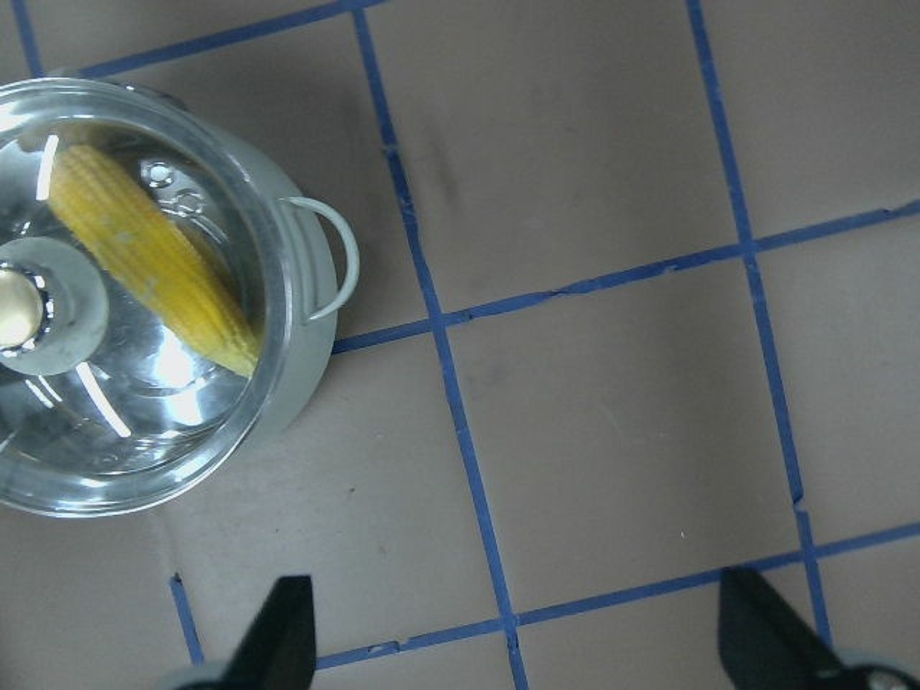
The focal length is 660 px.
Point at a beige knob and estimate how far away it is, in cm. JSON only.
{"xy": [20, 298], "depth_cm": 30.5}
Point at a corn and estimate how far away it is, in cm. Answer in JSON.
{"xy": [132, 240], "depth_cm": 40.1}
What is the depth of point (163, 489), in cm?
38.3
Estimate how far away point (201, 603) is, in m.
0.519
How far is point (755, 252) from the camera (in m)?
0.492
